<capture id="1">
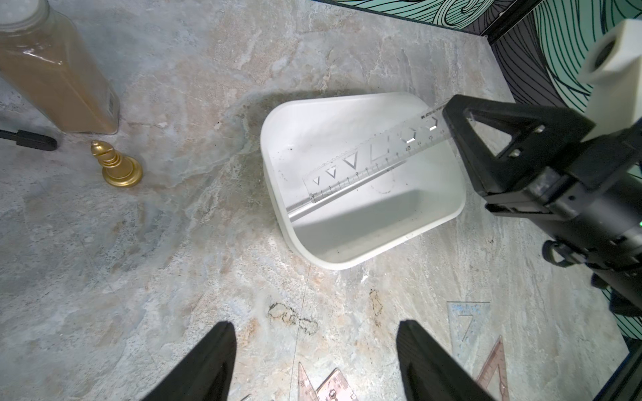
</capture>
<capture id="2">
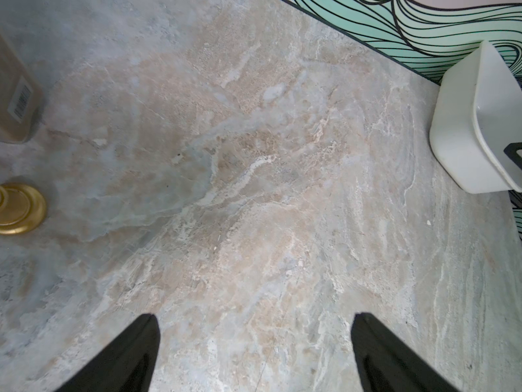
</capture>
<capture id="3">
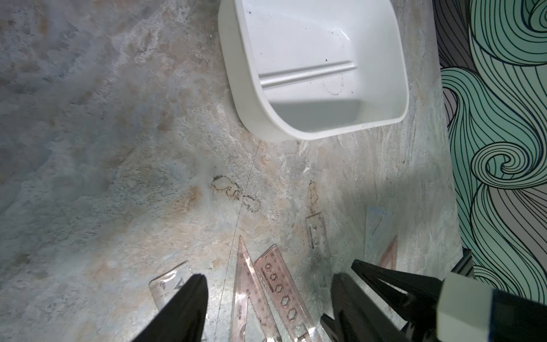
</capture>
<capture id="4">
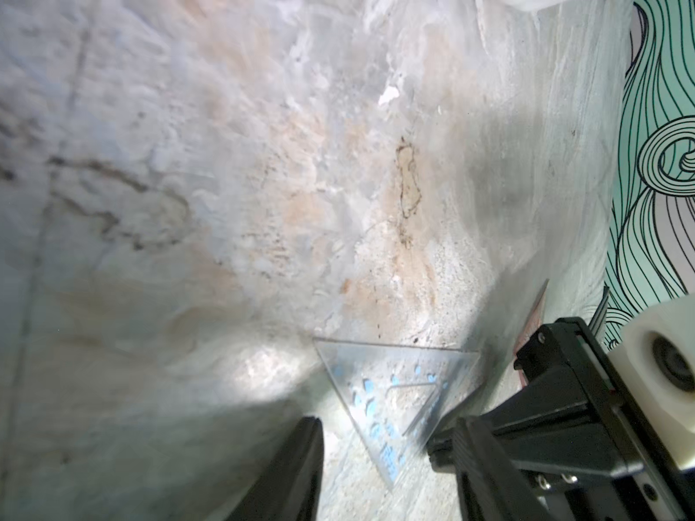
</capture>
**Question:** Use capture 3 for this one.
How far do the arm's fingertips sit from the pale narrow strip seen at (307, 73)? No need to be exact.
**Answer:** Estimated at 9 inches.

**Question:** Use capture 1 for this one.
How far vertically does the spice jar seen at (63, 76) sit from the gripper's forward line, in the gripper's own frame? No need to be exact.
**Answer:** Just 4 inches up.

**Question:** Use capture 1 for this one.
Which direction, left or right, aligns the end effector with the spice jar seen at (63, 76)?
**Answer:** I'm going with left.

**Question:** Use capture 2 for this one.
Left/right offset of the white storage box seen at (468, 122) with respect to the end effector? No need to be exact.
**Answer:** Roughly 12 inches right.

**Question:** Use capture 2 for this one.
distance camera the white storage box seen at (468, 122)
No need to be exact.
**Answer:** Around 13 inches.

